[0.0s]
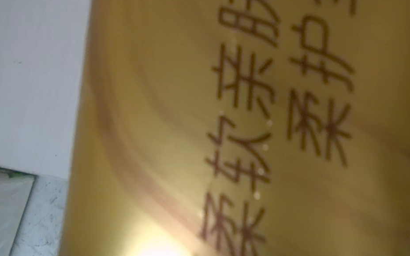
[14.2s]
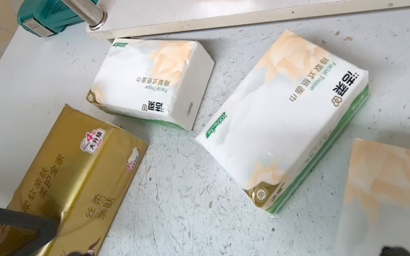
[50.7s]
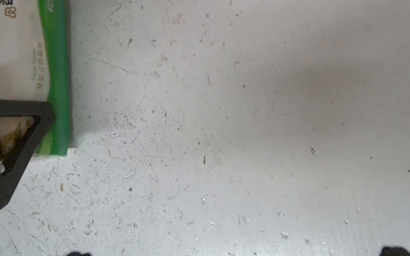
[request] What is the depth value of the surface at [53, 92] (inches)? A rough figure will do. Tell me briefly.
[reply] Depth: 10 in.
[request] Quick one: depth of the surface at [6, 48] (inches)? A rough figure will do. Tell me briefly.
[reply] Somewhere near 9 in.
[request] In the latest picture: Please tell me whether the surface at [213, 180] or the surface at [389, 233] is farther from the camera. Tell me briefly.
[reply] The surface at [213, 180] is further.
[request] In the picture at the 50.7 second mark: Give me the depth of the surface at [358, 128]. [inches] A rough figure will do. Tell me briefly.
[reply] I'd say 7 in.
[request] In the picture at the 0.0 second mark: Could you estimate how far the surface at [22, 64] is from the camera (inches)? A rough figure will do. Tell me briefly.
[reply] Depth: 7 in.
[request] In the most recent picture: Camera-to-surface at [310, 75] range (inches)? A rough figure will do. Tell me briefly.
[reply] About 8 in from the camera.
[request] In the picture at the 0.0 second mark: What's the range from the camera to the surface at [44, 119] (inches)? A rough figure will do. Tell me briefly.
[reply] Around 7 in.
